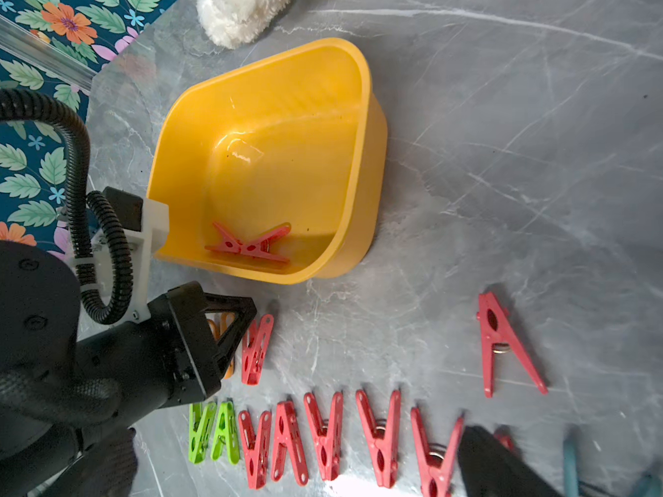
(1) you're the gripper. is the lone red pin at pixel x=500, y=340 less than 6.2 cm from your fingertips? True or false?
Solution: False
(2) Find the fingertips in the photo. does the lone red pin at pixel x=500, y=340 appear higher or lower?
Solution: Higher
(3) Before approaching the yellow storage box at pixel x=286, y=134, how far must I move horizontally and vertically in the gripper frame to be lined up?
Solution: Left 0.001 m, up 0.043 m
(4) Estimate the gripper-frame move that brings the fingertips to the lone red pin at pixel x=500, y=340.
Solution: Right 0.120 m, down 0.036 m, forward 0.087 m
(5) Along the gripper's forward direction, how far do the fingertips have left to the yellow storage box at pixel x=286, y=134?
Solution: 0.270 m
